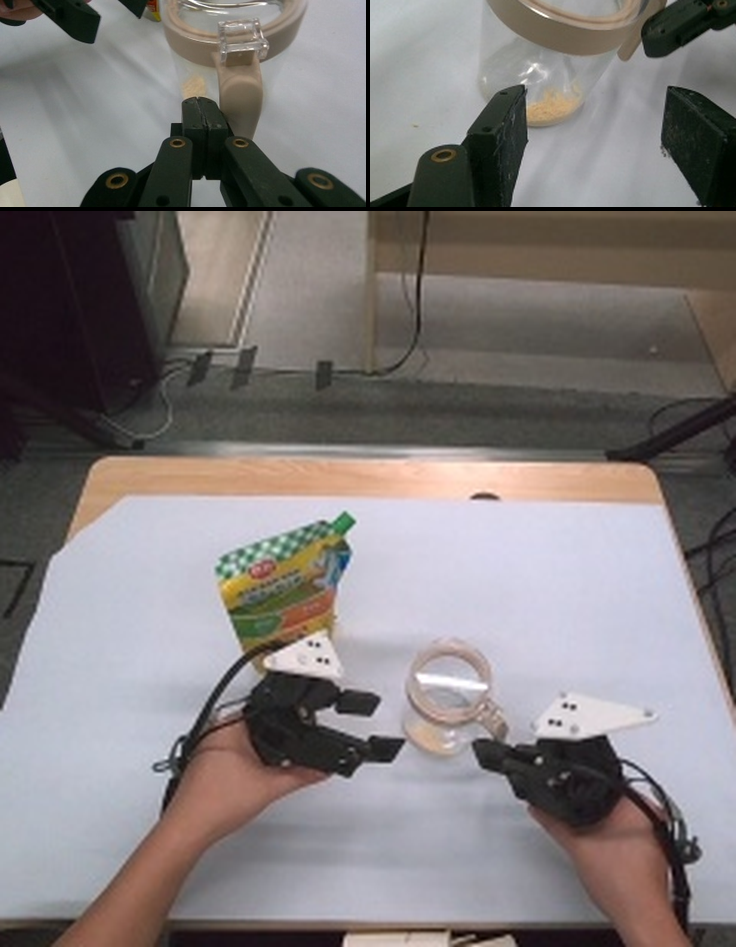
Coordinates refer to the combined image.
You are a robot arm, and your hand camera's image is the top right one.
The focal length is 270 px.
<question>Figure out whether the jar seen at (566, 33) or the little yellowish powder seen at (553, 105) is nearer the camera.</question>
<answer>jar</answer>
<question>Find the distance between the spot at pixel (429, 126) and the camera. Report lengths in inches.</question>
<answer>6.5</answer>
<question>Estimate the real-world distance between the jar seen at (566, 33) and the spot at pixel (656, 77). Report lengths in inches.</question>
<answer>5.6</answer>
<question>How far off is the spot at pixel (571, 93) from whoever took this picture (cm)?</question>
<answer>17.1</answer>
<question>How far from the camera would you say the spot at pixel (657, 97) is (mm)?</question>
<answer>228</answer>
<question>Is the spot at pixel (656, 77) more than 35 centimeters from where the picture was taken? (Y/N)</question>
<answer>N</answer>
